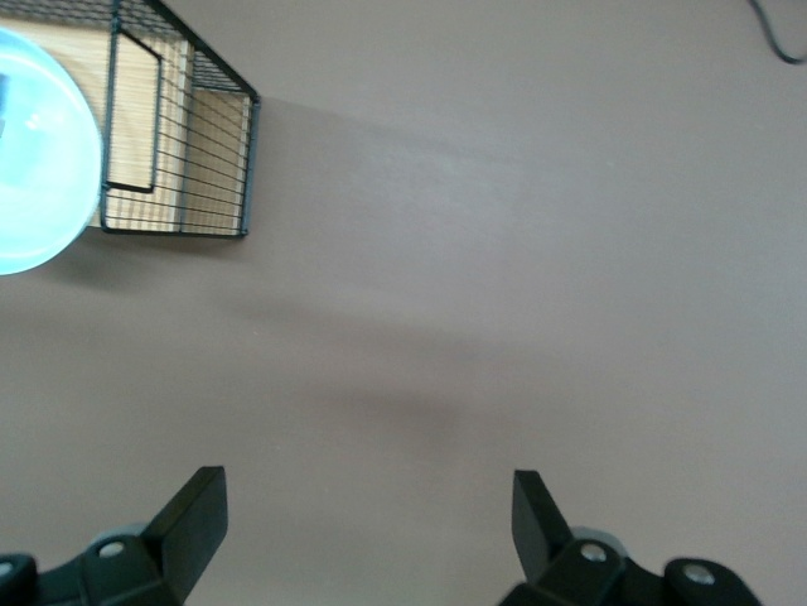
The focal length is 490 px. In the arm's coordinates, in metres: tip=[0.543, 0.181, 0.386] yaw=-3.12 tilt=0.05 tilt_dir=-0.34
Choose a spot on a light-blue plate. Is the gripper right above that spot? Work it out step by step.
Light-blue plate: at (48, 138)
Going straight down, the gripper lands at: (409, 323)
Error right in the picture ≈ -0.275 m
Error up in the picture ≈ 0.171 m
Picture right, in the arm's axes = (cos(yaw), sin(yaw)) = (cos(-3.12), sin(-3.12)) = (-1.000, -0.022)
Picture up, in the arm's axes = (-sin(yaw), cos(yaw)) = (0.022, -1.000)
Move = error right × picture right + error up × picture up = -0.275 × (-1.000, -0.022) + 0.171 × (0.022, -1.000) = (0.279, -0.165) m
Target = tip + move = (0.543, 0.181) + (0.279, -0.165) = (0.822, 0.016) m
Length of the move = √(0.279² + (-0.165)²) = 0.324 m
Lined up (within 0.02 m)? 0.324 ≥ 0.02, so no
